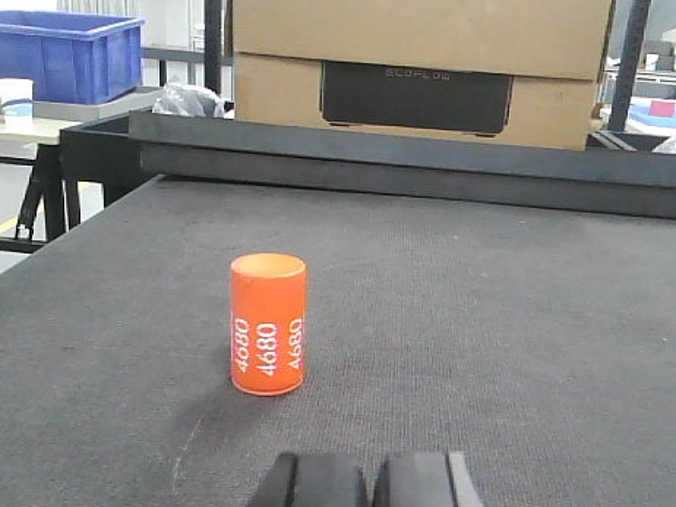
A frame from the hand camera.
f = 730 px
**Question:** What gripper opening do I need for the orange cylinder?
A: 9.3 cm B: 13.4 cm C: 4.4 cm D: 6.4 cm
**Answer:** C

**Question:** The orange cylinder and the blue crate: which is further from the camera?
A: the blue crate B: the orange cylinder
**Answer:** A

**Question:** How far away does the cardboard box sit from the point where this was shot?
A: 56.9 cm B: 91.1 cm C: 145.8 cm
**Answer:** B

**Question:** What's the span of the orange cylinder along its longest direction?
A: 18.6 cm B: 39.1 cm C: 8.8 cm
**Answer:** C

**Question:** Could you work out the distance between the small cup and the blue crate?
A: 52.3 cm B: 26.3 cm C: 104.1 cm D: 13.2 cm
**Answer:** D

